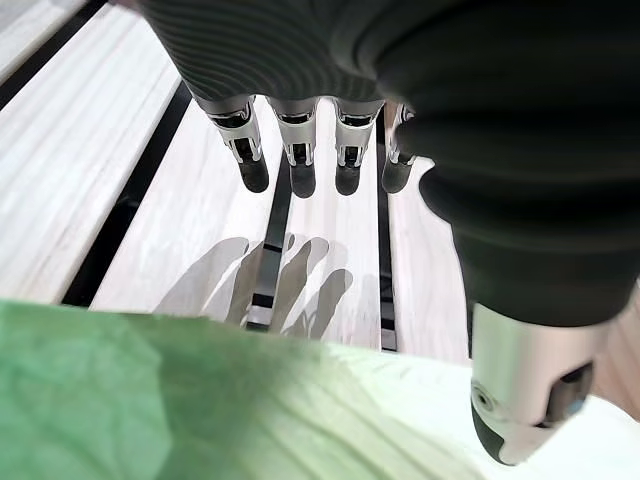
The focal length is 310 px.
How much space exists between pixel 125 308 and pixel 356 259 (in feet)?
0.470

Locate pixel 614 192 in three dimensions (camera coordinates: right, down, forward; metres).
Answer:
(0.049, -0.011, 0.053)

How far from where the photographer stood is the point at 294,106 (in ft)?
0.376

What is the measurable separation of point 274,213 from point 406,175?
96 millimetres

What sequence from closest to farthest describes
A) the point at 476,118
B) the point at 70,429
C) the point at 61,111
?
1. the point at 476,118
2. the point at 70,429
3. the point at 61,111

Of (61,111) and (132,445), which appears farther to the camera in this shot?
(61,111)

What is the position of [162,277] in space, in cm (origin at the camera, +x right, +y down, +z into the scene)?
(-8.9, 1.0, 16.9)

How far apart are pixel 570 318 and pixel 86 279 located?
0.193 meters

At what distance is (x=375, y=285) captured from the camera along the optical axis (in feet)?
0.736

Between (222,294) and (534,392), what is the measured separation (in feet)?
0.490

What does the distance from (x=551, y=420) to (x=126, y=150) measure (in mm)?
241

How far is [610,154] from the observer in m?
0.048

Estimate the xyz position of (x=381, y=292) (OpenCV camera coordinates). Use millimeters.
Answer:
(38, 24, 224)

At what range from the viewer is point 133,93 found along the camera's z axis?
0.213 metres

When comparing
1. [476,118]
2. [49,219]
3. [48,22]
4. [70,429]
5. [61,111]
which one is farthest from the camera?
[48,22]

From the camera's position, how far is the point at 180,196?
0.194 metres

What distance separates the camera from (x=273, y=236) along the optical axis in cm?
20.9

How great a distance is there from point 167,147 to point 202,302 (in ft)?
0.356

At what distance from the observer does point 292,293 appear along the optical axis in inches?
7.73

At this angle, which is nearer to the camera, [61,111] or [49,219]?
[49,219]

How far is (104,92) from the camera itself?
8.02 inches

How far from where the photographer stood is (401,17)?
0.163ft

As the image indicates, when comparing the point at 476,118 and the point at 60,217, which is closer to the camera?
the point at 476,118
